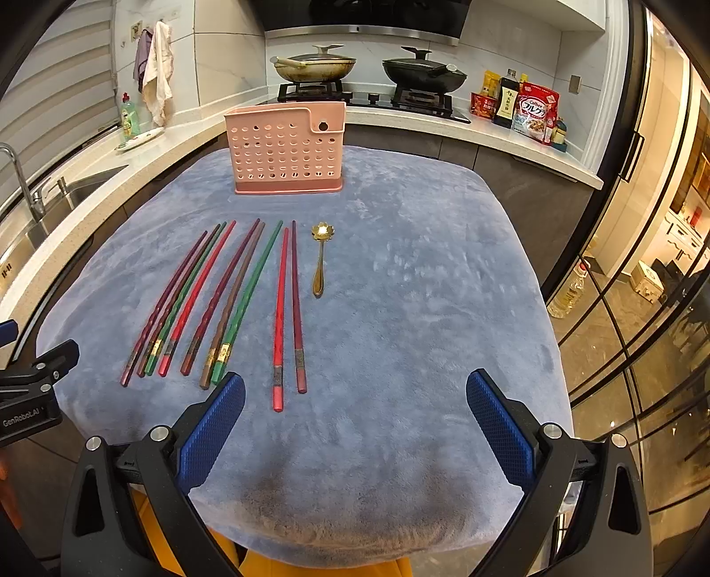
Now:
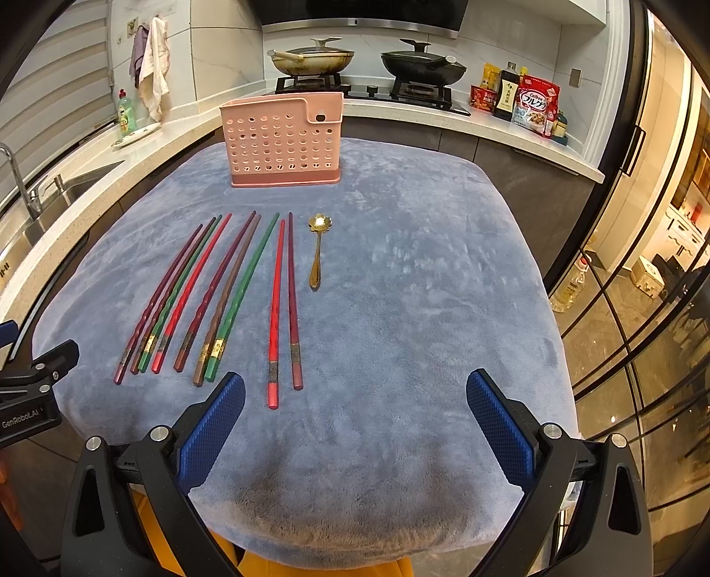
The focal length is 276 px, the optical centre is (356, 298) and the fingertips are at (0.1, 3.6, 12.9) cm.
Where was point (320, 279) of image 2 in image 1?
[323, 286]
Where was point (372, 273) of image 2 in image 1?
[374, 281]
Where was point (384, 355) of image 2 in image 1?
[386, 361]
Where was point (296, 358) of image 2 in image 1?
[300, 363]
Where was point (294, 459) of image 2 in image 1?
[298, 461]
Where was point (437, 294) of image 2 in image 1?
[437, 302]
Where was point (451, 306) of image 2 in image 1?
[451, 314]
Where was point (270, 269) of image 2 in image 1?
[274, 276]
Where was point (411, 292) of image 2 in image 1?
[411, 300]
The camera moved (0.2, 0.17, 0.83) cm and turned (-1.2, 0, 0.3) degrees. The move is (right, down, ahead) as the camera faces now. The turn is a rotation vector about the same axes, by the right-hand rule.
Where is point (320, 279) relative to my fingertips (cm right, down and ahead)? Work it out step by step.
Match in image 1: (323, 286)
Lens distortion: small
Corrected for the turn = (323, 286) rotated by (1.2, 0, -0.3) degrees = (323, 280)
Shift in x = 323 - 320 = 3 px, too small to triangulate
Depth by eye: about 27.8 cm
Right of the camera = (x - centre x) * depth / focal length = (320 - 356) * 27.8 / 276 = -3.6 cm
Down from the camera = (y - centre y) * depth / focal length = (279 - 298) * 27.8 / 276 = -1.9 cm
Offset = (right, down, depth) - fingertips = (-3.6, -1.9, 27.8) - (0.1, 3.6, 12.9) = (-3.7, -5.5, 14.9) cm
Would closing now pinch that exact spot? no
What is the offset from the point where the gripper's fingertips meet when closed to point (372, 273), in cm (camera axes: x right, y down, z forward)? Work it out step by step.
Match in image 1: (374, 281)
Lens distortion: small
Corrected for the turn = (374, 281) rotated by (1.2, 0, -0.3) degrees = (374, 275)
Shift in x = 374 - 372 = 2 px, too small to triangulate
Depth by eye: about 28.9 cm
Right of the camera = (x - centre x) * depth / focal length = (372 - 356) * 28.9 / 276 = 1.7 cm
Down from the camera = (y - centre y) * depth / focal length = (273 - 298) * 28.9 / 276 = -2.6 cm
Offset = (right, down, depth) - fingertips = (1.7, -2.6, 28.9) - (0.1, 3.6, 12.9) = (1.6, -6.2, 16.0) cm
Would closing now pinch that exact spot? no
